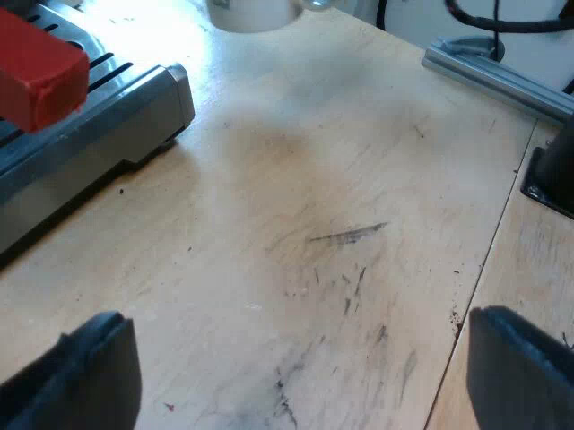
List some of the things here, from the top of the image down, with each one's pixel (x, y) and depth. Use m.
metal rail: [460, 60]; 0.573 m
red block: [44, 78]; 0.126 m
black metal stand: [549, 177]; 0.458 m

